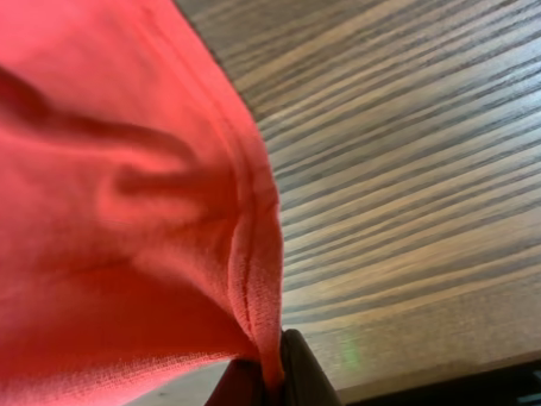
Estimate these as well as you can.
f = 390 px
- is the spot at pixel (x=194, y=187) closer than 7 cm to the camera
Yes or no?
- no
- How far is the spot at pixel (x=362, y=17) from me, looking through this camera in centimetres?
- That's 12.2 cm.
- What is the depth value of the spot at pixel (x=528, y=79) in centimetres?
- Close to 13.0 cm.
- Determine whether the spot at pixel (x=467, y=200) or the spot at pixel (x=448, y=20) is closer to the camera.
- The spot at pixel (x=448, y=20), by the look of it.
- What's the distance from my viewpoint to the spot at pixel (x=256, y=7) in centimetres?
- Around 12.2 cm.
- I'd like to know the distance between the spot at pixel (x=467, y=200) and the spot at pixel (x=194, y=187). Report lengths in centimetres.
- Best guess: 11.4 cm.
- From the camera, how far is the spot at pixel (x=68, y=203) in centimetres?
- The camera is 16.2 cm from the spot at pixel (x=68, y=203).
